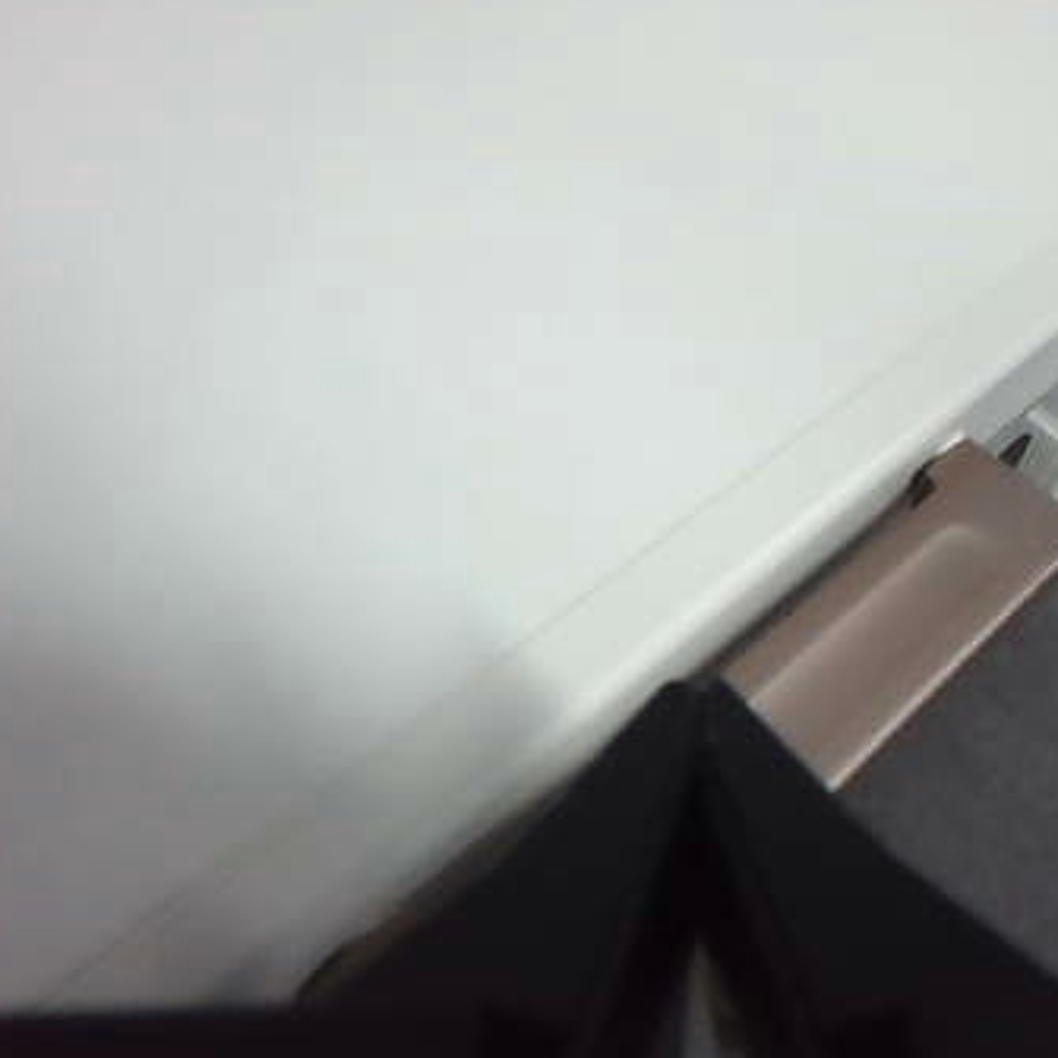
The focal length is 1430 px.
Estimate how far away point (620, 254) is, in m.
0.235
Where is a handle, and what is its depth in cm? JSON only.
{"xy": [926, 611], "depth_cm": 21.5}
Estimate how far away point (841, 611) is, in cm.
21.3
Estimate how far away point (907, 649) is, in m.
0.211
